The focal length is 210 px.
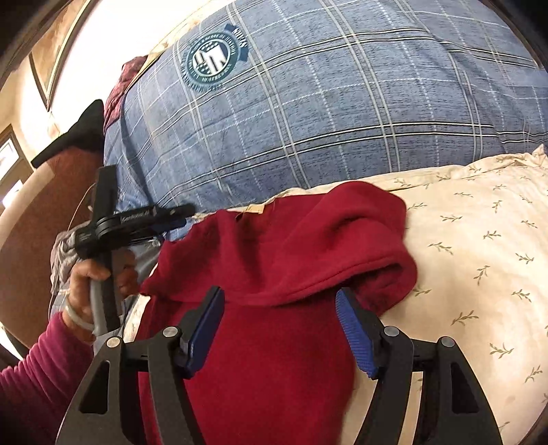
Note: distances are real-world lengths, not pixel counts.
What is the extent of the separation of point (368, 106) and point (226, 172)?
26.7 centimetres

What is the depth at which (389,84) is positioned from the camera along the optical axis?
21.0 centimetres

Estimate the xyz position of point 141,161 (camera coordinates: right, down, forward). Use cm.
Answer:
(-36.3, -19.0, 44.6)

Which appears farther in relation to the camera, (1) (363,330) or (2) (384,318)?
(2) (384,318)

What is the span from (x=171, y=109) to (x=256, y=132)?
0.21m

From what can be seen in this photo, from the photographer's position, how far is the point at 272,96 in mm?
284

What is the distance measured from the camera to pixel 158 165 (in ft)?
1.39

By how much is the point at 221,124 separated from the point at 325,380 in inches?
15.46

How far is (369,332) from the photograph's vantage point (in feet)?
0.24

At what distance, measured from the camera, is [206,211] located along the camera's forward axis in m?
0.43

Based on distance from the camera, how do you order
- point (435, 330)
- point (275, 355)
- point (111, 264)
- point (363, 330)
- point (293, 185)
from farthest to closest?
point (293, 185) → point (111, 264) → point (275, 355) → point (435, 330) → point (363, 330)

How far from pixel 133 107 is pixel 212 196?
0.35m

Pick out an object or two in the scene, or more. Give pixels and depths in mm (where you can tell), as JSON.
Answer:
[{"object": "brown headboard", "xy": [30, 223]}, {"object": "red garment", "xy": [274, 257]}, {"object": "round green crest", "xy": [212, 61], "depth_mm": 275}]

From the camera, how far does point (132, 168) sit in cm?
43.6

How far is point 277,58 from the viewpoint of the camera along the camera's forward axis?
0.25 m

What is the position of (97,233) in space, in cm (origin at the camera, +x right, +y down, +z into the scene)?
(-19.2, 0.1, 16.1)

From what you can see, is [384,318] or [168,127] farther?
[168,127]

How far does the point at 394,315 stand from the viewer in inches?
5.64
